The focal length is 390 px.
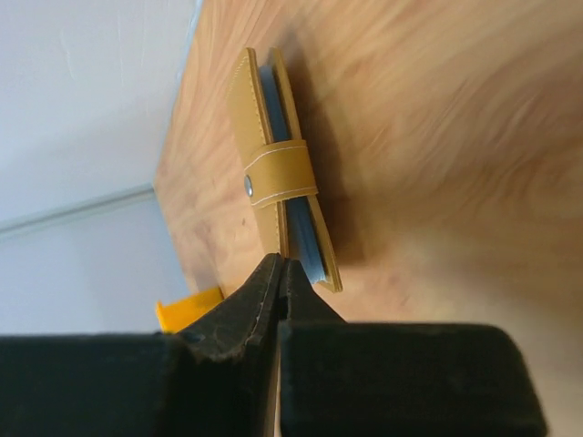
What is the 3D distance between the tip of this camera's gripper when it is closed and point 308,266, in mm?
16

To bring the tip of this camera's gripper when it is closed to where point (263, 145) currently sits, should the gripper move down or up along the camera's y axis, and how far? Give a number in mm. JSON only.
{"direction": "up", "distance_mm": 47}

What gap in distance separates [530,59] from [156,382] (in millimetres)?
94

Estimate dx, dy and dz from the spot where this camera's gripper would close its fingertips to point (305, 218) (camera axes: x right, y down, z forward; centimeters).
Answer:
(0.9, -1.7, 1.2)

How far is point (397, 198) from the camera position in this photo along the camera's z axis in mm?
137

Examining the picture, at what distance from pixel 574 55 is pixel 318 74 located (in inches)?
3.80

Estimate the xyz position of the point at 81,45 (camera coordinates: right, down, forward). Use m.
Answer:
(-0.137, -0.113, 0.255)

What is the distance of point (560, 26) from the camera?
7.6cm

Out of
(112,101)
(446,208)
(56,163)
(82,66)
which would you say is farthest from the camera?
(56,163)

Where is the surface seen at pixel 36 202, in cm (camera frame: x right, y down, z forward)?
(-45.3, -2.9, 69.8)

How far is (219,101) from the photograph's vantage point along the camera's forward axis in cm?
27.6

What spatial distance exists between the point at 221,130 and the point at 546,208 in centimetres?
24.2

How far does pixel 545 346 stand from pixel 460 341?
89 mm

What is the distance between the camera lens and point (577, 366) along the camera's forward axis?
0.310ft

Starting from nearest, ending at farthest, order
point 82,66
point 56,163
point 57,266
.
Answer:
point 82,66, point 56,163, point 57,266

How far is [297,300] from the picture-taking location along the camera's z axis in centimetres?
9.7

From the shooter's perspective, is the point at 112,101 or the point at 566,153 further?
the point at 112,101

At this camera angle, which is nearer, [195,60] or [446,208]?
[446,208]

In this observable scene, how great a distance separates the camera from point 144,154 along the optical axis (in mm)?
595

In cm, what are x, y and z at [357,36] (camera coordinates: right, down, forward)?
(2.2, -6.1, 12.9)

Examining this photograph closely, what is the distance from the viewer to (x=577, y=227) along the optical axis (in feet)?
0.28

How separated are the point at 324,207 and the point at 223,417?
13.6 cm

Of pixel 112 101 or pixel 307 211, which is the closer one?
pixel 307 211

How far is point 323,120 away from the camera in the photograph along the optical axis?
16.3cm

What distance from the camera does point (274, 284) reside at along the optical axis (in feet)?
0.37

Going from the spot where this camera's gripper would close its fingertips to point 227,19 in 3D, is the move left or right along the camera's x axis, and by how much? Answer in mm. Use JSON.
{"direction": "left", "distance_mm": 33}

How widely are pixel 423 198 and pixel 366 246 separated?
0.144 ft
